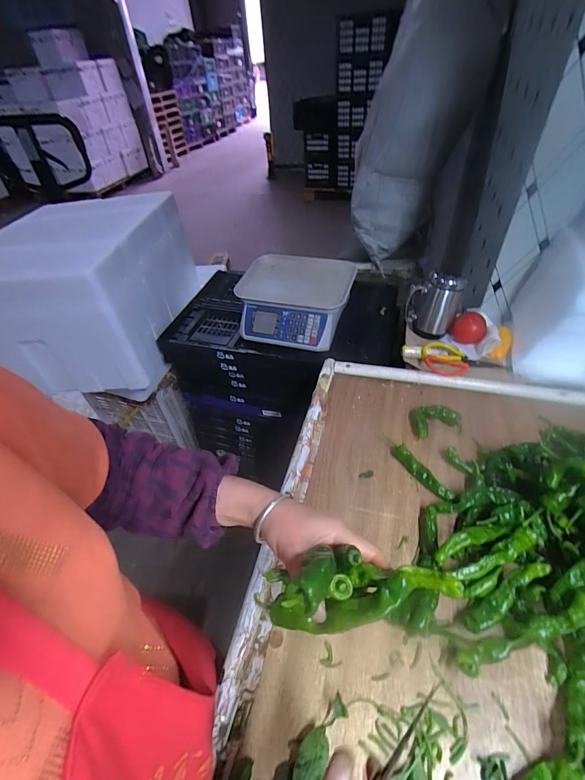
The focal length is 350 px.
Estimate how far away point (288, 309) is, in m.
0.882
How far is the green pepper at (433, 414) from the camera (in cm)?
64.3
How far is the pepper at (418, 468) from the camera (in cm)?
58.9
